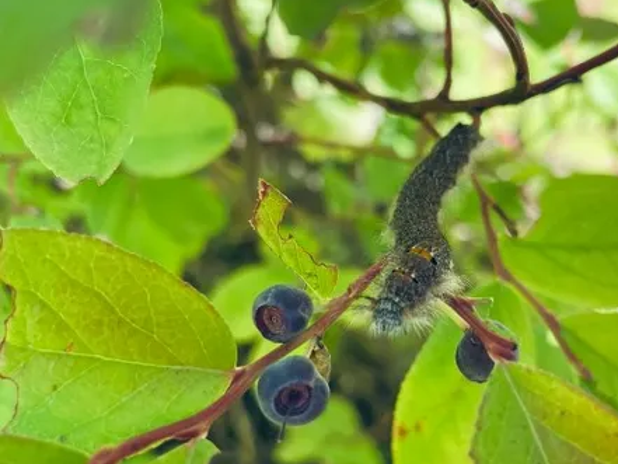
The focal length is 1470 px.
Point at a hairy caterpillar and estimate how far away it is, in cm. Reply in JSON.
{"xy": [421, 237], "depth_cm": 17.6}
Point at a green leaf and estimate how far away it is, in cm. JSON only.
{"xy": [435, 417], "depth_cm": 20.4}
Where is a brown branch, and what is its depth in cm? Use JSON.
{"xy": [234, 386], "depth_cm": 15.9}
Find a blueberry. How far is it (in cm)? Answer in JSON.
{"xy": [292, 391], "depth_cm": 16.7}
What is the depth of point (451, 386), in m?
0.203
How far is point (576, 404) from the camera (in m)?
0.168
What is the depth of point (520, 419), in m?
0.169
